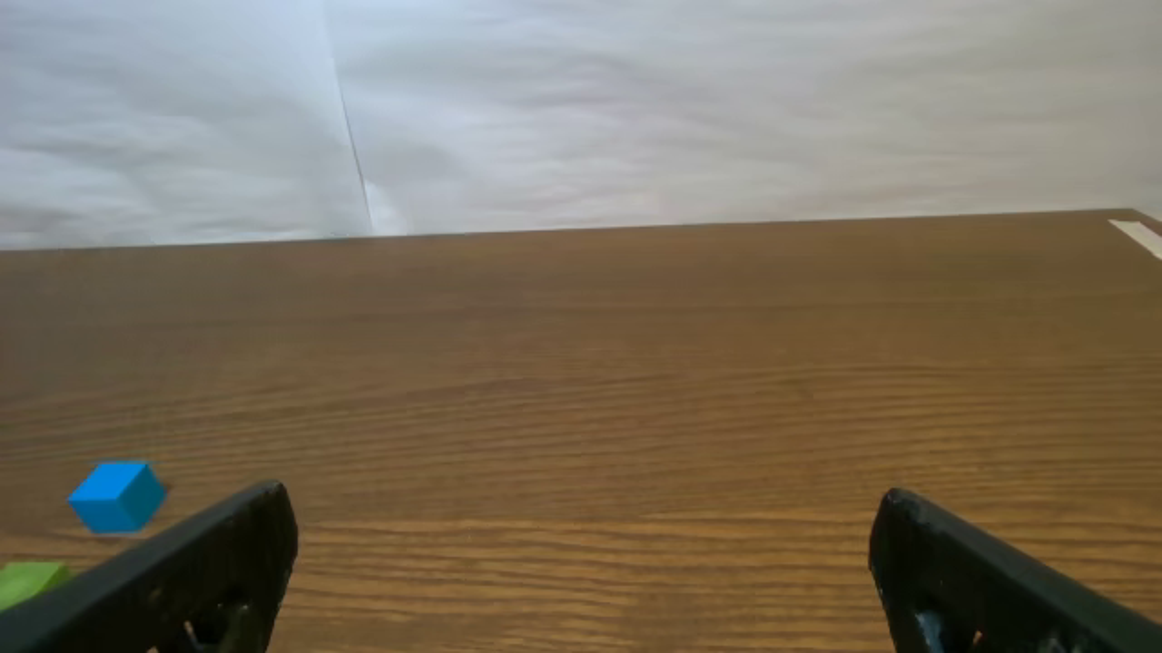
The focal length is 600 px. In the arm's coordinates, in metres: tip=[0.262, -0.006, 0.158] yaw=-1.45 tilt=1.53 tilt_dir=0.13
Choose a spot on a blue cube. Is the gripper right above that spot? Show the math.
Blue cube: at (118, 494)
Spot straight below the gripper: below the image
Error right in the image ≈ -0.251 m
Error up in the image ≈ 0.146 m
Image right, in the arm's axes = (cos(yaw), sin(yaw)) = (cos(-1.45), sin(-1.45)) = (0.121, -0.993)
Image up, in the arm's axes = (-sin(yaw), cos(yaw)) = (0.993, 0.121)
Move = error right · image right + error up · image up = -0.251 · (0.121, -0.993) + 0.146 · (0.993, 0.121) = (0.115, 0.267) m
Goal = tip + move = (0.262, -0.006) + (0.115, 0.267) = (0.377, 0.261) m
Length of the move = √(0.115² + 0.267²) = 0.291 m
Lined up (within 0.02 m)? 0.291 ≥ 0.02, so no
